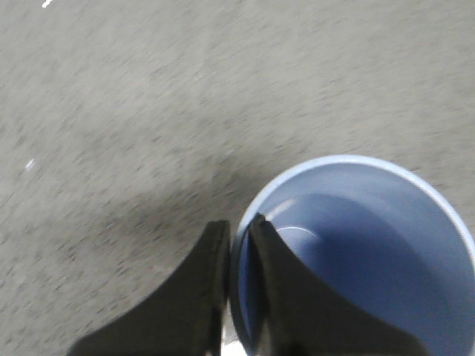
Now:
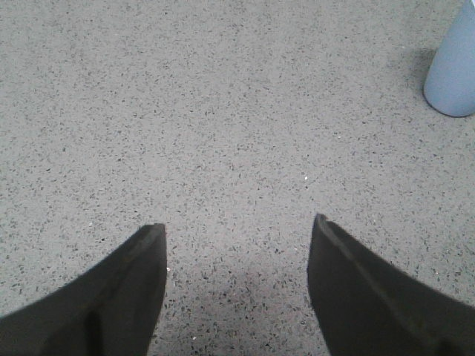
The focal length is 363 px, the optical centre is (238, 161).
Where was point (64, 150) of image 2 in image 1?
out of view
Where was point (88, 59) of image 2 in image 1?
out of view
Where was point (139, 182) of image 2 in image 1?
out of view
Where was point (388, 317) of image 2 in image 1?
on the gripper
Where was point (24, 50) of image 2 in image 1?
out of view
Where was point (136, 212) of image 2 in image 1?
out of view
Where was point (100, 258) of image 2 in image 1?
out of view
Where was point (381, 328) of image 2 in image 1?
on the gripper
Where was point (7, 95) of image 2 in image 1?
out of view
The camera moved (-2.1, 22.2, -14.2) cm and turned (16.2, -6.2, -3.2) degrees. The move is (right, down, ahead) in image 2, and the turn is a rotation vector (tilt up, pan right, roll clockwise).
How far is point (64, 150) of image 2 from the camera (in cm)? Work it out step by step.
In image 1: out of view, so can't triangulate
Estimated depth ≈ 31.4 cm
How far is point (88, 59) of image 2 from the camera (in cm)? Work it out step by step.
In image 1: out of view, so can't triangulate
Estimated depth ≈ 36.9 cm
